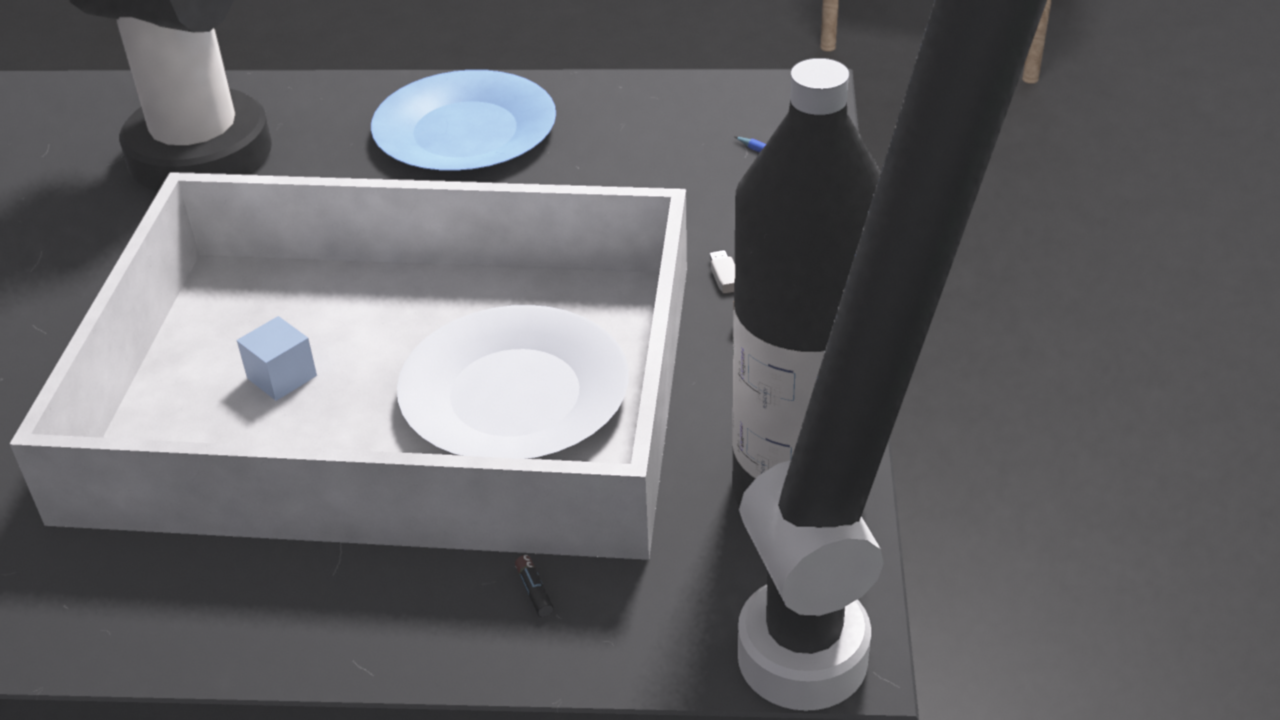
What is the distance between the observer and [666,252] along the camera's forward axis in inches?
42.17

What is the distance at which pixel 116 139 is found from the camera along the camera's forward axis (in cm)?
134.7

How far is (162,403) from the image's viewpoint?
1.076 meters

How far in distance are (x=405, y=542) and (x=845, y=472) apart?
1.090 ft

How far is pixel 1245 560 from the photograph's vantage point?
6.159ft

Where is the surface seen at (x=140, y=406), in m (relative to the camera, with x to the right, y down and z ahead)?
(-0.355, 0.033, 1.074)

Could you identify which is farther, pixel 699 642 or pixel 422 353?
pixel 422 353

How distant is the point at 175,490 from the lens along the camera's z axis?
0.957m

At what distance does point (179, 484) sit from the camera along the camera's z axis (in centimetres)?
95.3

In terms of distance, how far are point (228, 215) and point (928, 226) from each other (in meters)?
0.678

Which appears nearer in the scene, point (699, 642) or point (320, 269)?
point (699, 642)

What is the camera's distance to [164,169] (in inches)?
49.51

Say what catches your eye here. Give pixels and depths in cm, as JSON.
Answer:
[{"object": "plate", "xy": [513, 382], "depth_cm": 107.4}, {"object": "bottle", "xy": [793, 263], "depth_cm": 82.4}]

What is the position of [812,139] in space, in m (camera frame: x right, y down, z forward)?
(0.091, -0.117, 0.800)

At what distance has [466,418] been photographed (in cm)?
104.8

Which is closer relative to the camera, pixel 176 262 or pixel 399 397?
pixel 399 397

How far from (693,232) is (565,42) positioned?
177.5cm

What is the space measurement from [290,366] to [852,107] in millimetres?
566
